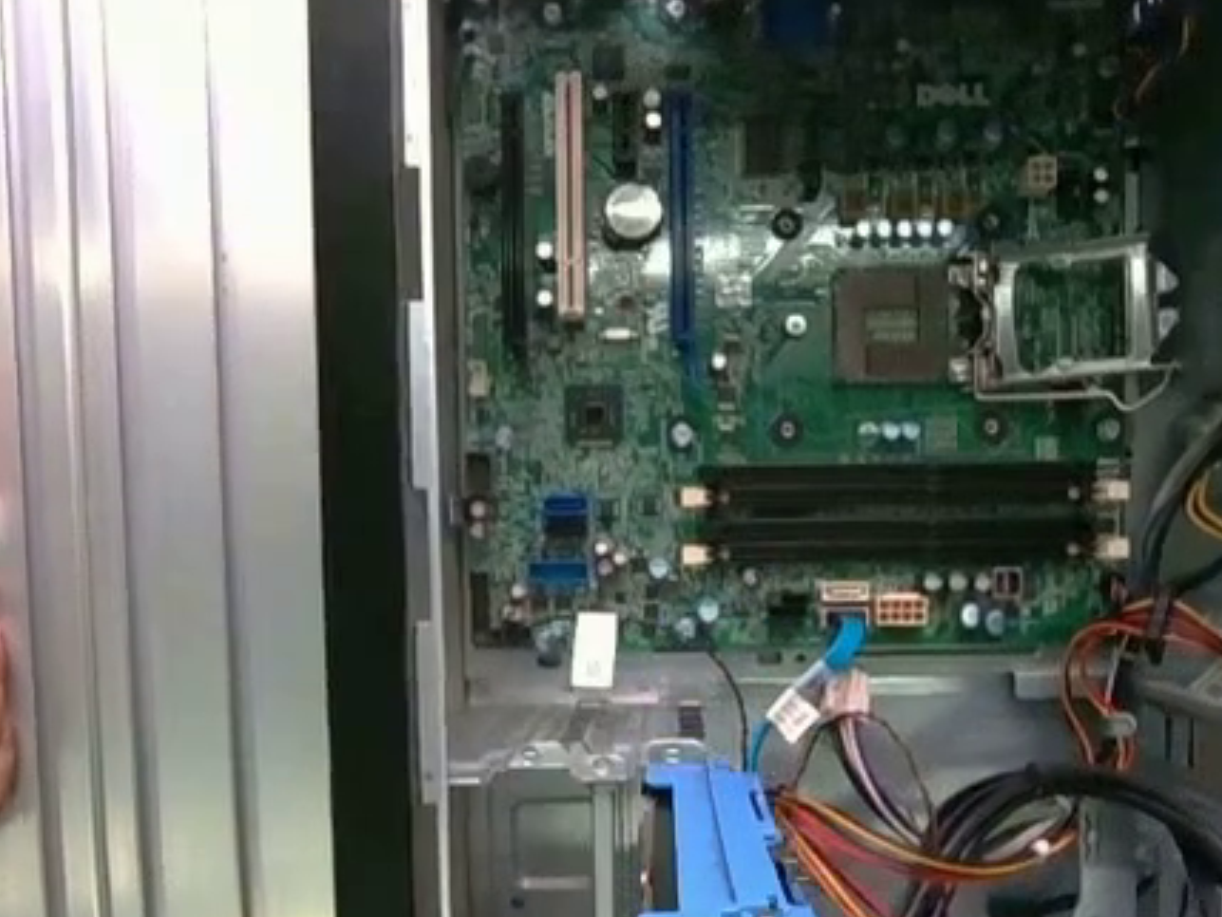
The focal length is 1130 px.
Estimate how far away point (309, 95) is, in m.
0.260
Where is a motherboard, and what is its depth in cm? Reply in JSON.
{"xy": [810, 326], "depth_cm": 41.5}
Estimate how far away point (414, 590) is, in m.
0.269
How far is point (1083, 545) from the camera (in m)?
0.411
